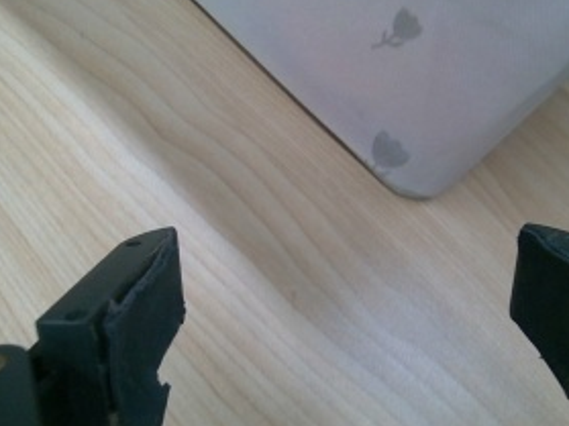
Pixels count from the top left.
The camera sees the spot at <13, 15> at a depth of 22 centimetres.
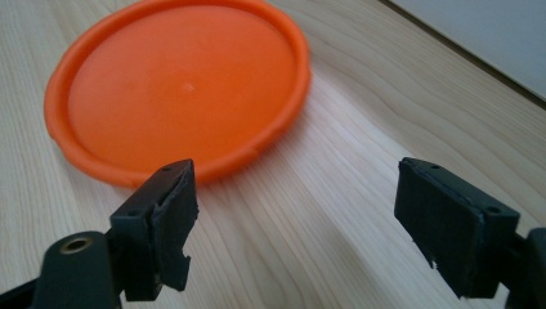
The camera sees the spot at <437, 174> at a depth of 8 centimetres.
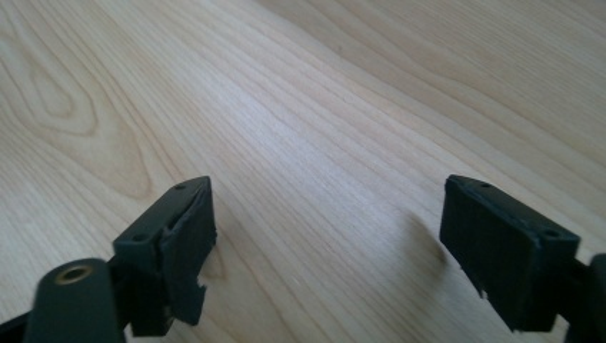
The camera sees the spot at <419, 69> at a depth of 14 centimetres.
